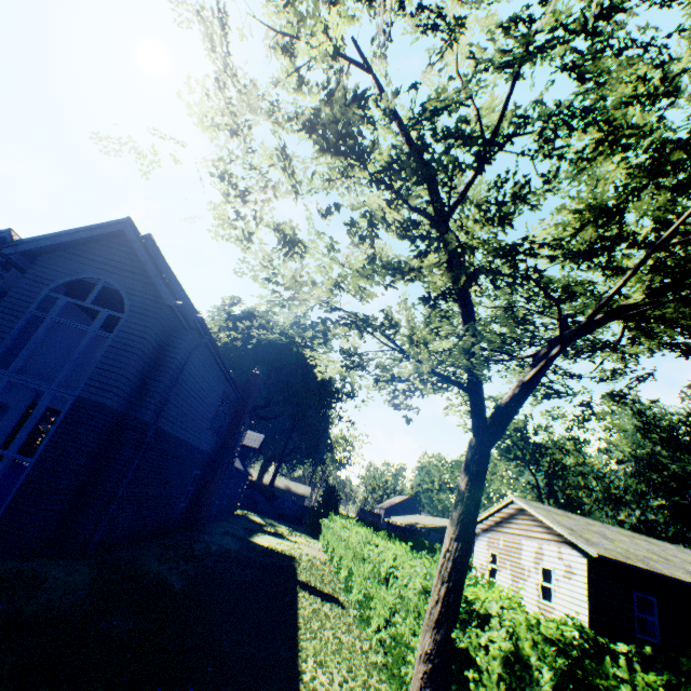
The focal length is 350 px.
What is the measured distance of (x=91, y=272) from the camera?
10.4 m

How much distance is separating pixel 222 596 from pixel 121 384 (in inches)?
258

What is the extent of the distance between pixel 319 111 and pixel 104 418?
9174 mm

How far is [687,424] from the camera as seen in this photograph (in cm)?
5731

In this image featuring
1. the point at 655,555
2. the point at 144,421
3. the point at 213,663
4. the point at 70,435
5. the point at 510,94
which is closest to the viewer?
the point at 510,94

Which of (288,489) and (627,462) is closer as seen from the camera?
(627,462)

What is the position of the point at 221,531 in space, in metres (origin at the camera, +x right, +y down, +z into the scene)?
(-6.76, 10.19, 18.91)

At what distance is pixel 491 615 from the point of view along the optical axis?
18.1ft

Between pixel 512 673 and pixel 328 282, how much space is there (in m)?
6.28

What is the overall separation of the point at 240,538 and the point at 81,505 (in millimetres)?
11693

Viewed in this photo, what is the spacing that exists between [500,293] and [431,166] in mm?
6685

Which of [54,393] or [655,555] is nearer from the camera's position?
[54,393]

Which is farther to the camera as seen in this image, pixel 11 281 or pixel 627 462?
pixel 627 462

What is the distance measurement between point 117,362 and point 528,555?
843 inches

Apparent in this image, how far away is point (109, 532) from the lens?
1006 centimetres

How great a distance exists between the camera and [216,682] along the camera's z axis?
5867 millimetres

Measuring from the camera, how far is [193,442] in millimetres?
14766

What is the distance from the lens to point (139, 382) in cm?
1022

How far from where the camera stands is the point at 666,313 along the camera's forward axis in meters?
8.01

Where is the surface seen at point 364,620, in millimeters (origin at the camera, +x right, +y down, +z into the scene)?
(574, 8351, 10500)

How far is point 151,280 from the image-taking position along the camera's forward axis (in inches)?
417

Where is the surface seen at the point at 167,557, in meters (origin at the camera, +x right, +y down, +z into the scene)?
(-5.47, 6.54, 10.65)

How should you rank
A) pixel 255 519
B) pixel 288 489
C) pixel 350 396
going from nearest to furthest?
pixel 255 519 → pixel 350 396 → pixel 288 489
